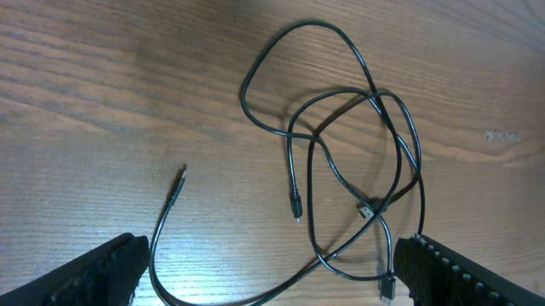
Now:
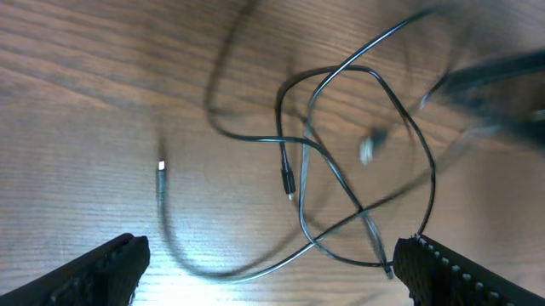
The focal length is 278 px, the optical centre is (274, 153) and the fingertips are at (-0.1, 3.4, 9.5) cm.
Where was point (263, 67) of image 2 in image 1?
[252, 89]
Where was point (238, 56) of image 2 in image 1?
[228, 79]
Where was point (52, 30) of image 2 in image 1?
[46, 58]
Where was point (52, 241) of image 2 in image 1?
[43, 266]
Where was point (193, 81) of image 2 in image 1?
[184, 104]
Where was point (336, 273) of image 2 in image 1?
[332, 289]
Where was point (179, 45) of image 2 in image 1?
[170, 70]
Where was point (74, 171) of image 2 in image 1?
[67, 195]
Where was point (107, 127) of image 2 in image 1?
[99, 151]
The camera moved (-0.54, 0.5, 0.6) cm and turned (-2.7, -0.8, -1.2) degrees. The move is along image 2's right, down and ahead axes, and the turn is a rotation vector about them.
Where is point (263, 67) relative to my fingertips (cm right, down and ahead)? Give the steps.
Match in image 1: (252, 89)
Lens distortion: small
With the camera's turn undone = (252, 89) rotated by (2.7, 0.8, 1.2) degrees = (257, 75)
Disparity in y = 75 − 67 = 8 px, too small to triangulate
Depth by eye ≈ 26.1 cm
Right of the camera = (x − centre x) × depth ÷ focal length = (263 − 274) × 26.1 ÷ 278 = -1.0 cm
Down from the camera = (y − centre y) × depth ÷ focal length = (67 − 153) × 26.1 ÷ 278 = -8.1 cm
Offset = (right, down, depth) − fingertips = (-1.0, -8.1, 26.1) − (-0.1, 3.4, 9.5) = (-0.9, -11.5, 16.6) cm
Between the fingers? no
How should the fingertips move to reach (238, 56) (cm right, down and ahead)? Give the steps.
Match in image 1: (228, 79)
Lens distortion: small
With the camera's turn undone = (228, 79) rotated by (2.7, 0.8, 1.2) degrees = (233, 64)
Disparity in y = 64 − 56 = 8 px, too small to triangulate
Depth by eye ≈ 25.2 cm
Right of the camera = (x − centre x) × depth ÷ focal length = (238 − 274) × 25.2 ÷ 278 = -3.3 cm
Down from the camera = (y − centre y) × depth ÷ focal length = (56 − 153) × 25.2 ÷ 278 = -8.8 cm
Offset = (right, down, depth) − fingertips = (-3.3, -8.8, 25.2) − (-0.1, 3.4, 9.5) = (-3.2, -12.2, 15.7) cm
Between the fingers? no
